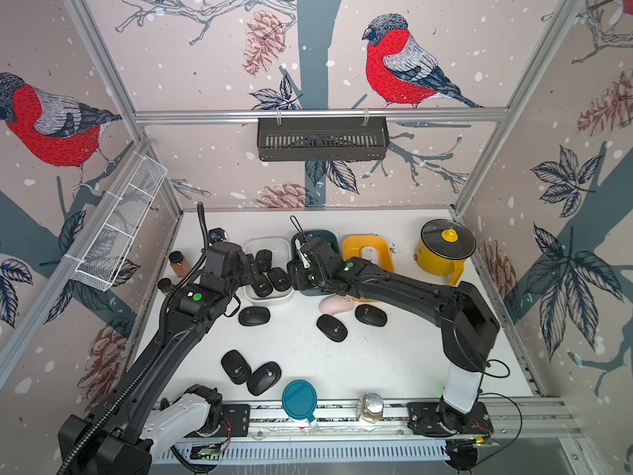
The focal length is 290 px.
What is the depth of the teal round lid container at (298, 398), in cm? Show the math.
Edges: (281, 394), (316, 402)
True size ≈ 8.7 cm
Apparent size = √((316 - 281)² + (402 - 394)²) = 36 px
Depth = focal length × true size / apparent size = 290 × 8.7 / 36 = 70.1 cm
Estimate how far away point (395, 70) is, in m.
0.876
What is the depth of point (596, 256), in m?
0.646
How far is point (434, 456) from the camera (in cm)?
70.2
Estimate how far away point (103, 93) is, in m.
0.858
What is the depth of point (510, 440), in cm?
69.8
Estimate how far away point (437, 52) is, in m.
0.842
